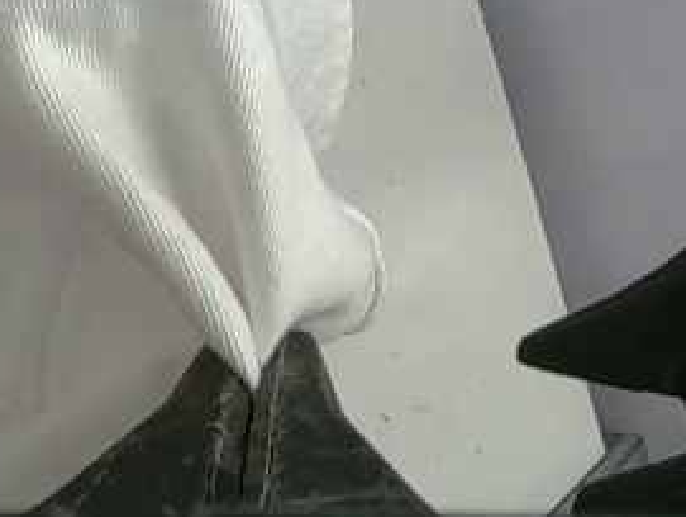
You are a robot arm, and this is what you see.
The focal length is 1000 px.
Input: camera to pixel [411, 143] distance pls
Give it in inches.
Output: That's 29.3 in.
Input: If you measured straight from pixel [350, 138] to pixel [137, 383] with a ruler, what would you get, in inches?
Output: ~22.0 in
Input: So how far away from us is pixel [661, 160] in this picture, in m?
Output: About 0.851 m from the camera.
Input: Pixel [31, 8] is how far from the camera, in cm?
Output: It's about 12.5 cm away.
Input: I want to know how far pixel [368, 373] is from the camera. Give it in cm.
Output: Its depth is about 67.3 cm.
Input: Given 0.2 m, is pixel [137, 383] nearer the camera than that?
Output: Yes
